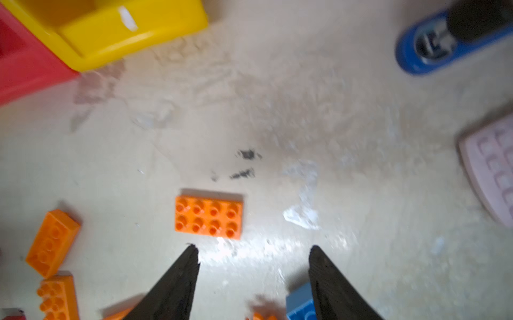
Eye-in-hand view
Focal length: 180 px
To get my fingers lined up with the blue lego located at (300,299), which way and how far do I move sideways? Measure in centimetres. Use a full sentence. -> The left/right displacement of the blue lego located at (300,299) relative to the tool tip is 4.1 cm right.
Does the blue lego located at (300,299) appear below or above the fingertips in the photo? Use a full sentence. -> In the photo, the blue lego located at (300,299) is below the fingertips.
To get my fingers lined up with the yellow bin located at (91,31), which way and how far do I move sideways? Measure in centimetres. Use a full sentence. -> The left/right displacement of the yellow bin located at (91,31) relative to the tool tip is 11.7 cm left.
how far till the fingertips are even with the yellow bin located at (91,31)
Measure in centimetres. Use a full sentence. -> Moving straight along its axis, the tool tip reaches the level of the yellow bin located at (91,31) after 9.7 cm.
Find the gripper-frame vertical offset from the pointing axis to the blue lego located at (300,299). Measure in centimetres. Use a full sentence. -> The up/down move of the end effector in its own frame that lines it up with the blue lego located at (300,299) is 8.1 cm down.
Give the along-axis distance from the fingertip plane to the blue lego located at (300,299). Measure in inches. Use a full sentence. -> The axial distance from the jaws to the blue lego located at (300,299) is 0.9 in.
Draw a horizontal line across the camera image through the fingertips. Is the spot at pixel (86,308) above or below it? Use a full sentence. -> The spot at pixel (86,308) appears below the fingertips in the camera image.
